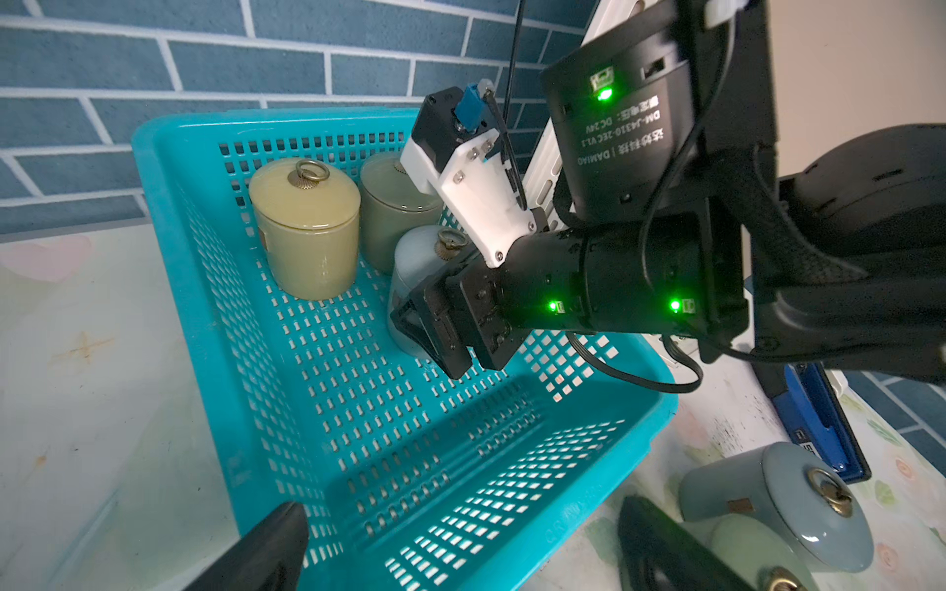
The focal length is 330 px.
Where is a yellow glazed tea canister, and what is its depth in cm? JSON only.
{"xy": [303, 195], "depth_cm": 24.7}
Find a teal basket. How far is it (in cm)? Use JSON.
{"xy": [445, 476], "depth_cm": 26.1}
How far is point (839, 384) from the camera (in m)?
0.41
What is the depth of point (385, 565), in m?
0.20
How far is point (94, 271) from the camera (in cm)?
27.5
